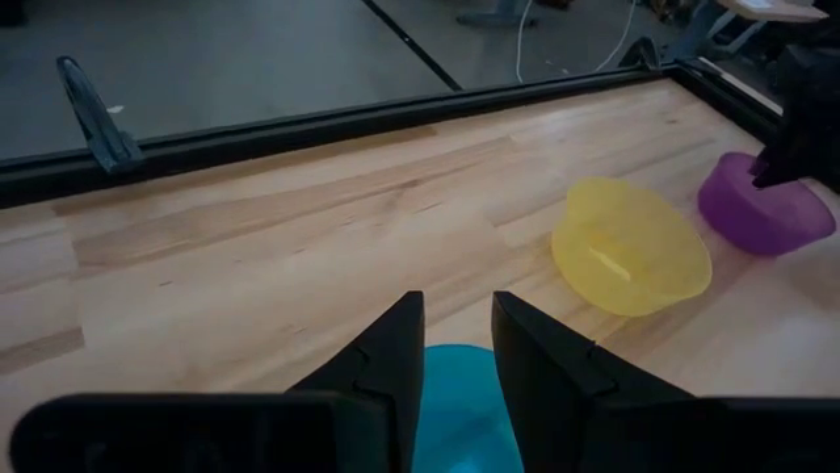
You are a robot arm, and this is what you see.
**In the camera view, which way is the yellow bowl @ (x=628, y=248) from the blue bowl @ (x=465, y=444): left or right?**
right

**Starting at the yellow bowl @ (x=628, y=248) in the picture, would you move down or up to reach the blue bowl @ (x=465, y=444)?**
down

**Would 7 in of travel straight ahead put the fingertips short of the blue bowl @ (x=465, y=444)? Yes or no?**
no

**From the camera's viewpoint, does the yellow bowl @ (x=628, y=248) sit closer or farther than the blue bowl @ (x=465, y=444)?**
farther

